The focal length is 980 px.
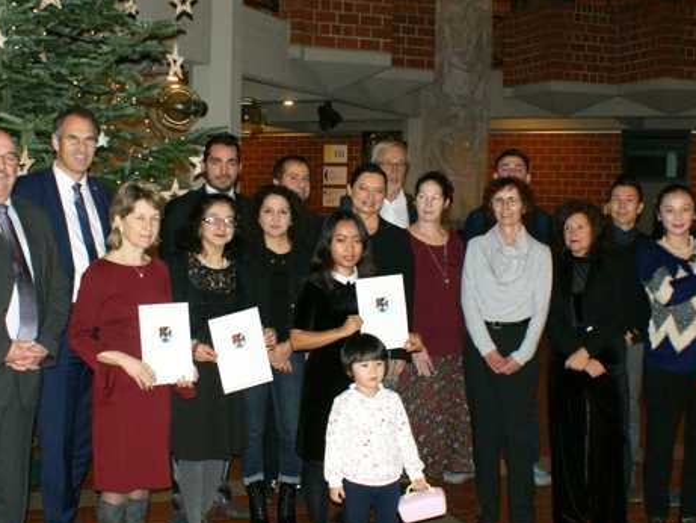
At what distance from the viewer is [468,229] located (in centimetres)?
608

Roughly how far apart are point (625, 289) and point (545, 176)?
1302cm

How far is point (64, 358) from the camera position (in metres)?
4.41

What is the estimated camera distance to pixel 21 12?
488cm

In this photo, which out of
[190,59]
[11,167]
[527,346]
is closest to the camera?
[11,167]

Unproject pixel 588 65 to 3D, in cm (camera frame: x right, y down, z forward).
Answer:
(351, -286, 1441)

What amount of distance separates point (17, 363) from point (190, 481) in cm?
108

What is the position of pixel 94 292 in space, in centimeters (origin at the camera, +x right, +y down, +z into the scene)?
(-106, 13, 405)

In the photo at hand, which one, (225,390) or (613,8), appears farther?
(613,8)

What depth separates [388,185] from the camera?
6.03 metres

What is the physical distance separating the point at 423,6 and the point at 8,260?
9.45 metres

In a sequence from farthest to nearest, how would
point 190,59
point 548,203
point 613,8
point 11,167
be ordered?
1. point 548,203
2. point 613,8
3. point 190,59
4. point 11,167

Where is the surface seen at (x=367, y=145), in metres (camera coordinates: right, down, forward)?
(0.36, -2.11, 17.91)

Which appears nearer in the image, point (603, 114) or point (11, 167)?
point (11, 167)

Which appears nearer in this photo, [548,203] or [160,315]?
[160,315]

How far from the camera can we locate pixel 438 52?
42.3 ft

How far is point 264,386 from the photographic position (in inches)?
204

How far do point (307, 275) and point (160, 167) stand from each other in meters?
1.14

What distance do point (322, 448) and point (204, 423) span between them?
57 centimetres

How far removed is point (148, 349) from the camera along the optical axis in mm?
4064

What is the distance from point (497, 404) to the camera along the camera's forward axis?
5127 mm

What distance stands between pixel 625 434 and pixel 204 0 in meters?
6.33

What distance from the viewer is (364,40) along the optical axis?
455 inches
